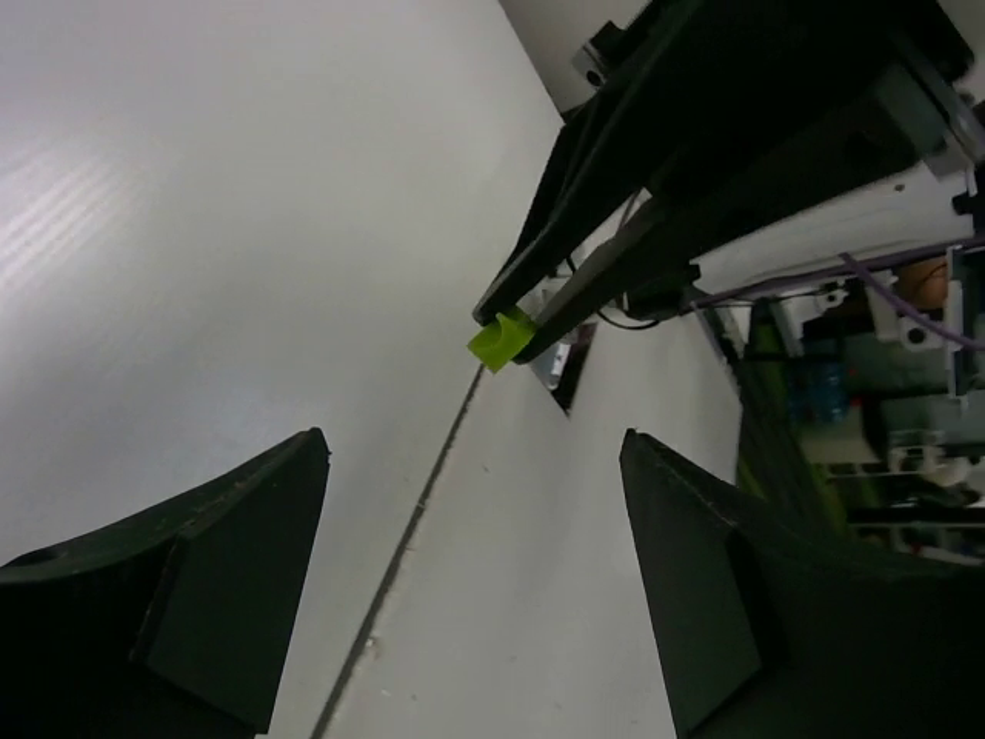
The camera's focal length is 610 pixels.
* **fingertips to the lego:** 0.047 m
